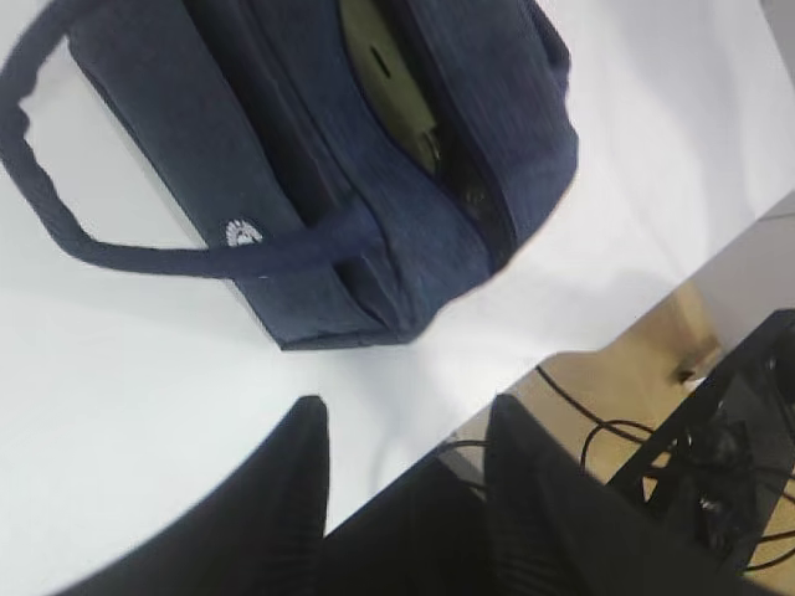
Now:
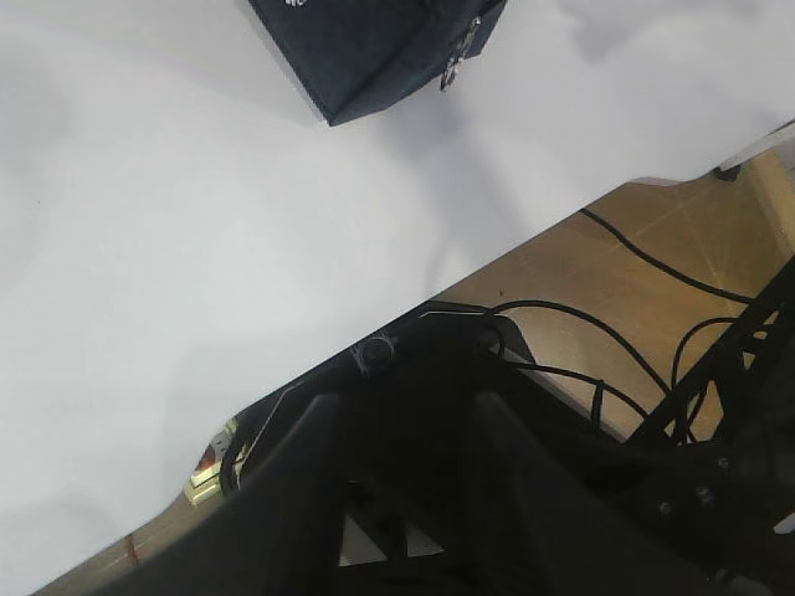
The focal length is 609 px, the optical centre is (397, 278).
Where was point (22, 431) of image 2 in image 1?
out of view
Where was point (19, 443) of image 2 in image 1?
out of view
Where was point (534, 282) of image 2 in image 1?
hidden
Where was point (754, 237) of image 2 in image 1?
hidden
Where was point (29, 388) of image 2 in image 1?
out of view
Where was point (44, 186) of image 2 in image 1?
out of view
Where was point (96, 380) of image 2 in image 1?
out of view
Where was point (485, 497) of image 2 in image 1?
on the gripper
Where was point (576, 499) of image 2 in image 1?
on the gripper
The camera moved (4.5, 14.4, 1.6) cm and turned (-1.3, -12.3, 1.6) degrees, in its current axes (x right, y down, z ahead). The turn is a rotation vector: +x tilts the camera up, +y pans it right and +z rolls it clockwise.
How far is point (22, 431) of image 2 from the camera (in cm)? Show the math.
In image 1: out of view, so can't triangulate
Depth by eye ≈ 29.9 cm
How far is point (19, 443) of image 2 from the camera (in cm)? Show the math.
In image 1: out of view, so can't triangulate
Depth by eye ≈ 29.8 cm
